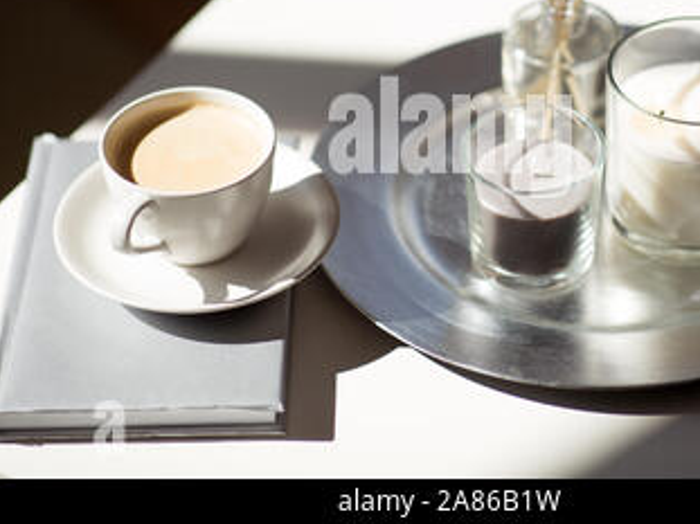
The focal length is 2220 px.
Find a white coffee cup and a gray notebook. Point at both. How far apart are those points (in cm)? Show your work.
White coffee cup: pixel (183, 210), depth ≈ 117.1 cm
Gray notebook: pixel (120, 347), depth ≈ 117.3 cm
Difference across the image ≈ 8.0 cm
Depth difference = 117.3 - 117.1 = 0.2 cm
Distance = sqrt(difference across the image^2 + depth difference^2) = sqrt(8.0^2 + 0.2^2) = 8.0 cm
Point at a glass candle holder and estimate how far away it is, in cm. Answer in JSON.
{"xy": [696, 138], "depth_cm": 118.3}
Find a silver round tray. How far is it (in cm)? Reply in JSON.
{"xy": [622, 282], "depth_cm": 121.2}
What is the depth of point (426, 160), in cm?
130.2
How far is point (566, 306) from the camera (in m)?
1.198
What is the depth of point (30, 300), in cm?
119.7
